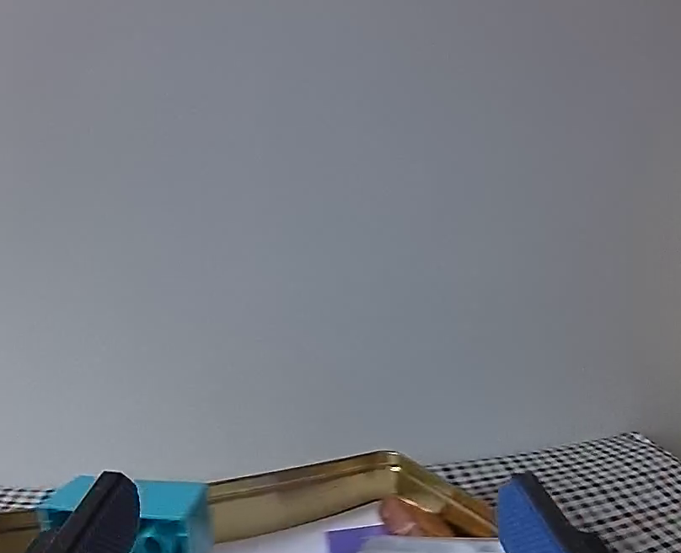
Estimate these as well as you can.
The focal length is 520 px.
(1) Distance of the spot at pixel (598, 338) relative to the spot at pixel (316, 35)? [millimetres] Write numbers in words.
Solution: three hundred ninety-two millimetres
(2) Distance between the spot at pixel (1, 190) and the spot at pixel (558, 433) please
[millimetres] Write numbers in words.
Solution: five hundred seventy-one millimetres
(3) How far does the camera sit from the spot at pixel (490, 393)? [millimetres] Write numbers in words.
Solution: four hundred sixty-three millimetres
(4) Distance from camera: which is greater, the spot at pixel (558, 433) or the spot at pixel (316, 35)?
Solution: the spot at pixel (558, 433)
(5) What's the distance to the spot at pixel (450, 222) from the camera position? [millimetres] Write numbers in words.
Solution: four hundred thirty-nine millimetres
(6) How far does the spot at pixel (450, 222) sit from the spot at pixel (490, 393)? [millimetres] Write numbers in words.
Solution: one hundred sixty-two millimetres
